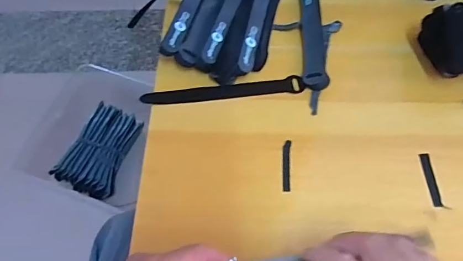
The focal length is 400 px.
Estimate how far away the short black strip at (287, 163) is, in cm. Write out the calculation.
Opposite edges: (287, 140), (286, 192)
Physical size: about 5.7 cm
Size in pixels = sqrt((287 - 286)^2 + (192 - 140)^2) = 52 px
Depth = focal length * physical size / size in pixels = 400 * 5.7 / 52 = 43.8 cm
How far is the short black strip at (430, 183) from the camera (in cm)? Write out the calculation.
Opposite edges: (423, 153), (438, 207)
Physical size: about 6.1 cm
Size in pixels = sqrt((438 - 423)^2 + (207 - 153)^2) = 56 px
Depth = focal length * physical size / size in pixels = 400 * 6.1 / 56 = 43.6 cm
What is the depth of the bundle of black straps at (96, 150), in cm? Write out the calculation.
Opposite edges: (114, 106), (77, 191)
Physical size: about 21.6 cm
Size in pixels = sqrt((114 - 77)^2 + (191 - 106)^2) = 93 px
Depth = focal length * physical size / size in pixels = 400 * 21.6 / 93 = 92.9 cm
